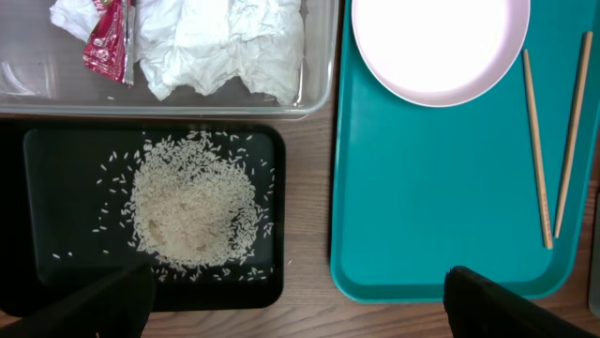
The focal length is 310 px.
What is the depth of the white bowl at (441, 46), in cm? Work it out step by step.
Actual span ≈ 17.0 cm
Edges: (360, 53), (518, 53)
Span in the image = 518 − 360 = 158 px
Depth = focal length × actual span / span in the image = 310 × 17.0 / 158 = 33.4 cm
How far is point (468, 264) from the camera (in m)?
0.37
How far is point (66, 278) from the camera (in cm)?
32.4
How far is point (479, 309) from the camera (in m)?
0.08
